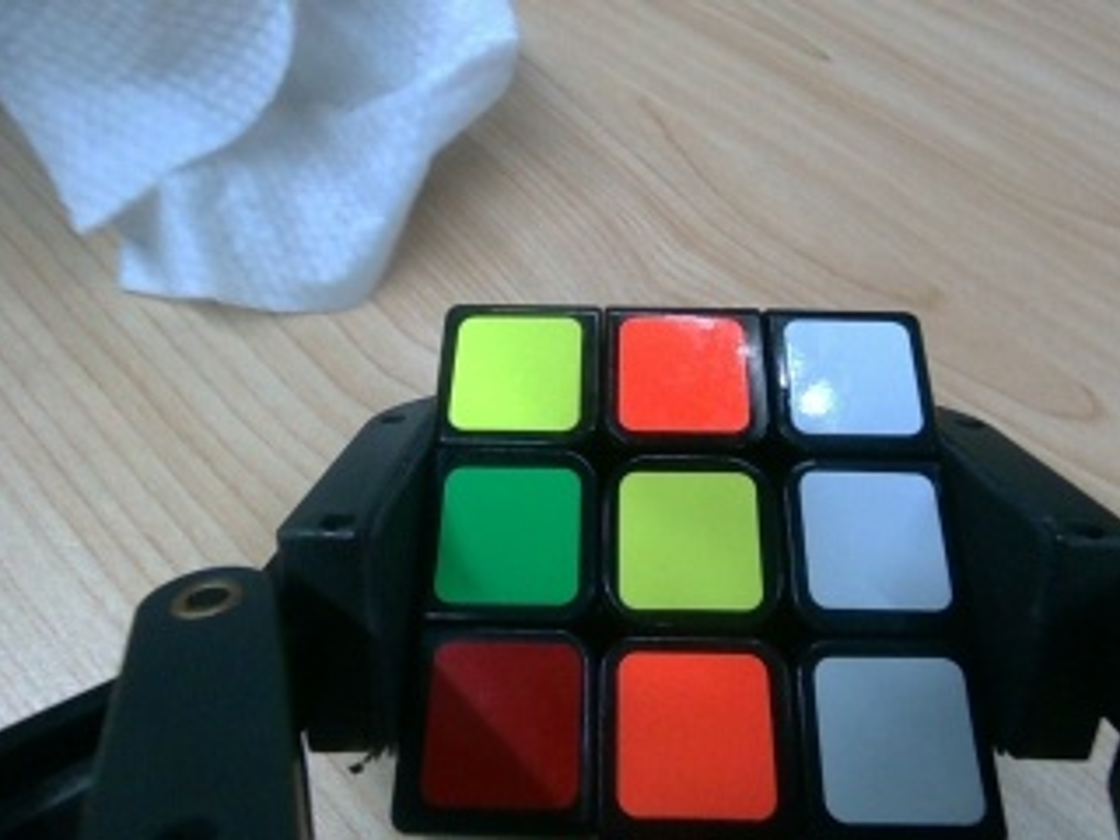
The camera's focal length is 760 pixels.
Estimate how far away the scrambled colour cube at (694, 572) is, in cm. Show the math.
Real size ≈ 4.9 cm
Endpoints: (425, 572), (957, 572)
Apparent size = 957 - 425 = 532 px
Depth = focal length × real size / apparent size = 760 × 4.9 / 532 = 7.0 cm
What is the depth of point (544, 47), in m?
0.224
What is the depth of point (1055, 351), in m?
0.175
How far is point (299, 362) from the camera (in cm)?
16.2
